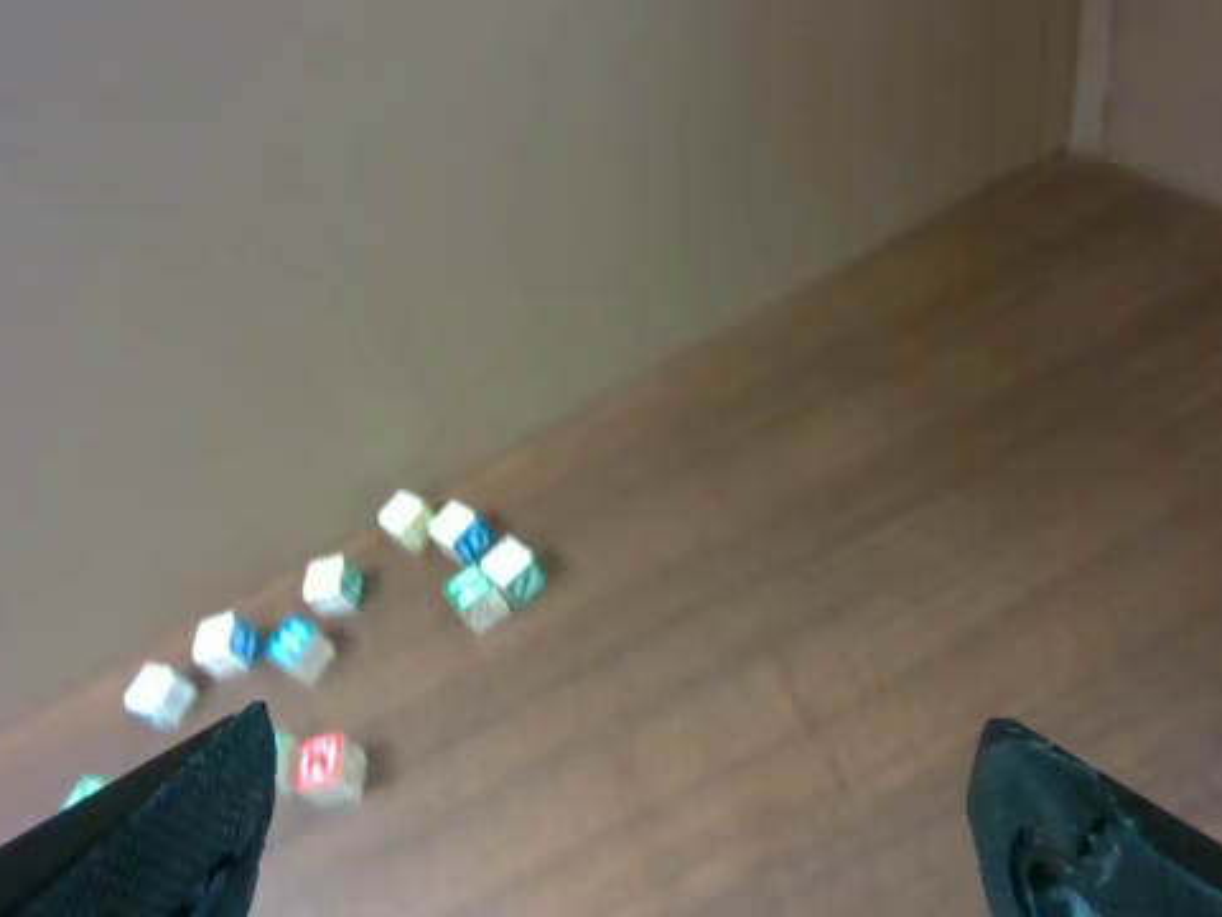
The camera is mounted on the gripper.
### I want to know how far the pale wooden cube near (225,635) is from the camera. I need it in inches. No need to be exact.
24 in

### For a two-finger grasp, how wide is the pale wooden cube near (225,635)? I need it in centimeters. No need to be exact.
5 cm

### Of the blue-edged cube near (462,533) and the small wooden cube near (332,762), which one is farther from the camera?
The blue-edged cube

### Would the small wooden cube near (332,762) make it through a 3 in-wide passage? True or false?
True

